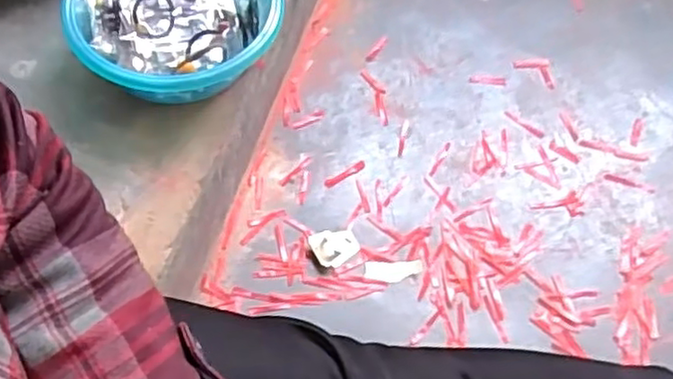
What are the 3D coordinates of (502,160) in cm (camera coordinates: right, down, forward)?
(21.0, -4.0, 95.6)

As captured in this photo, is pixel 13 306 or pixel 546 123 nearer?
pixel 13 306

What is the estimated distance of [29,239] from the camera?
316 mm

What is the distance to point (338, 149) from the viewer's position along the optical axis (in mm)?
932

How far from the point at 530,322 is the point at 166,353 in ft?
1.941

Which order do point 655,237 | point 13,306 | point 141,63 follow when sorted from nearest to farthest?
point 13,306, point 141,63, point 655,237

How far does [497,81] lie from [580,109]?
115mm

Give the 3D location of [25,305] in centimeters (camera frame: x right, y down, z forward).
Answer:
(-15.6, 5.8, 31.3)

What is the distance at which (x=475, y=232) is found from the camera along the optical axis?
2.938ft

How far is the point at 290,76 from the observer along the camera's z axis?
3.209 feet

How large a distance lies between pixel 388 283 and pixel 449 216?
0.127 meters

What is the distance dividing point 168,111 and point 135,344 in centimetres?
41.1

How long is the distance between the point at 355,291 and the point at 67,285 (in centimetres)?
53.5

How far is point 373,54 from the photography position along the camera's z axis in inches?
40.47

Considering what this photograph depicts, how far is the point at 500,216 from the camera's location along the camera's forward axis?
2.987ft

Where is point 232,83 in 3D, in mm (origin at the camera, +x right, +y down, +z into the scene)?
(-116, -115, 715)

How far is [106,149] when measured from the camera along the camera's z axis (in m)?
0.668

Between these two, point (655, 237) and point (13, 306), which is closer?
point (13, 306)

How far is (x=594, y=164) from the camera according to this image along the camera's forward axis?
97.3 cm

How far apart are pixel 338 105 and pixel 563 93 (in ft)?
1.050

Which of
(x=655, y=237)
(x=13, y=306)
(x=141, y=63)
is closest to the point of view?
(x=13, y=306)

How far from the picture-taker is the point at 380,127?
0.961m
